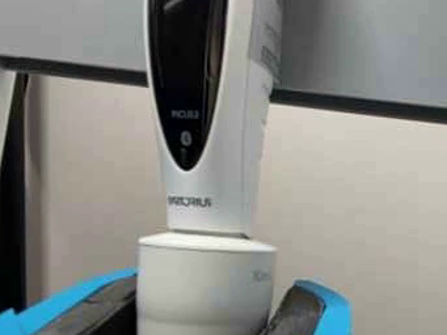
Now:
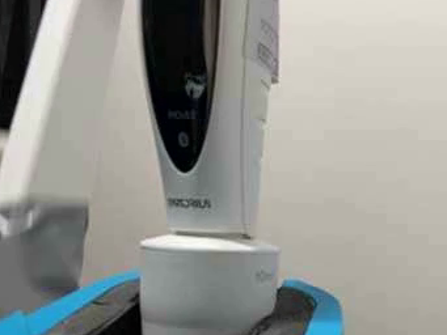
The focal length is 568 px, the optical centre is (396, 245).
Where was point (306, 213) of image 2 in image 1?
[314, 199]
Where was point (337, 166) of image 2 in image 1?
[351, 149]
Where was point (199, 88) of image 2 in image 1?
moved
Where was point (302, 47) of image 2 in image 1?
hidden
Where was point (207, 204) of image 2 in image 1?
moved
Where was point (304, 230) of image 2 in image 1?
[312, 217]
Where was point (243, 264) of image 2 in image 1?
moved
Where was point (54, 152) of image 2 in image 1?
out of view
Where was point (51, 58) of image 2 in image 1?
out of view
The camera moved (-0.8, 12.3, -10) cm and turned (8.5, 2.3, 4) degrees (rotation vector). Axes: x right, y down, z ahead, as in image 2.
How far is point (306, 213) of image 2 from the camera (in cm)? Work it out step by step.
In image 1: (314, 199)
Lens distortion: small
Corrected for the turn = (314, 199) rotated by (-8.5, -2.3, -4) degrees = (290, 290)
Disparity in y = 290 - 213 = 77 px
Pixels from centre = 290 - 245 = 45 px
Depth = (focal length * move down - pixels from centre * move ahead) / disparity = (568 * 12.3 - 45 * (-10)) / 77 = (6986.4 - (-450)) / 77 = 7436.4 / 77 = 96.6 cm
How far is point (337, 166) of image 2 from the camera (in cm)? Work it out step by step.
In image 1: (351, 149)
Lens distortion: small
Corrected for the turn = (351, 149) rotated by (-8.5, -2.3, -4) degrees = (325, 238)
Disparity in y = 238 - 166 = 72 px
Pixels from centre = 238 - 245 = -7 px
Depth = (focal length * move down - pixels from centre * move ahead) / disparity = (568 * 12.3 - (-7) * (-10)) / 72 = (6986.4 - 70) / 72 = 6916.4 / 72 = 96.1 cm
